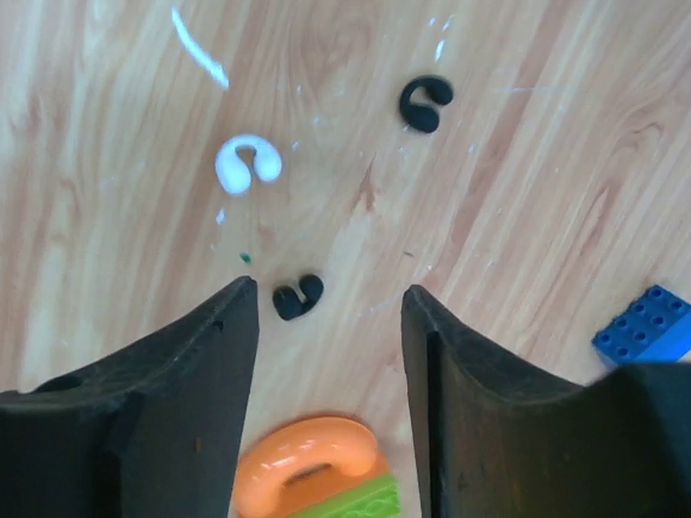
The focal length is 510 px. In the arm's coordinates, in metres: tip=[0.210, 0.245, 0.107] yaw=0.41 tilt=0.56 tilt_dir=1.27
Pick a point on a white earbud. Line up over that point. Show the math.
White earbud: at (232, 172)
Going straight down, the gripper lands at: (256, 181)
Gap right in the picture ~ -0.010 m
Gap up in the picture ~ 0.008 m
Picture right, in the arm's axes = (cos(yaw), sin(yaw)) = (cos(0.41), sin(0.41)) = (0.917, 0.399)
Picture up, in the arm's axes = (-sin(yaw), cos(yaw)) = (-0.399, 0.917)
Move = gap right * picture right + gap up * picture up = -0.010 * (0.917, 0.399) + 0.008 * (-0.399, 0.917) = (-0.012, 0.003) m
Goal = tip + move = (0.210, 0.245) + (-0.012, 0.003) = (0.198, 0.248) m
Length of the move = sqrt((-0.012)**2 + 0.003**2) = 0.012 m
Lined up already (within 0.02 m)? 0.012 < 0.02, so yes
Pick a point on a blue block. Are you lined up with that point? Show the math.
Blue block: at (657, 330)
Going straight down, the gripper lands at: (256, 181)
Gap right in the picture ~ 0.255 m
Gap up in the picture ~ -0.134 m
Picture right, in the arm's axes = (cos(yaw), sin(yaw)) = (cos(0.41), sin(0.41)) = (0.917, 0.399)
Picture up, in the arm's axes = (-sin(yaw), cos(yaw)) = (-0.399, 0.917)
Move = gap right * picture right + gap up * picture up = 0.255 * (0.917, 0.399) + (-0.134) * (-0.399, 0.917) = (0.287, -0.021) m
Goal = tip + move = (0.210, 0.245) + (0.287, -0.021) = (0.497, 0.224) m
Length of the move = sqrt(0.287**2 + (-0.021)**2) = 0.288 m
Lined up (within 0.02 m)? 0.288 >= 0.02, so no
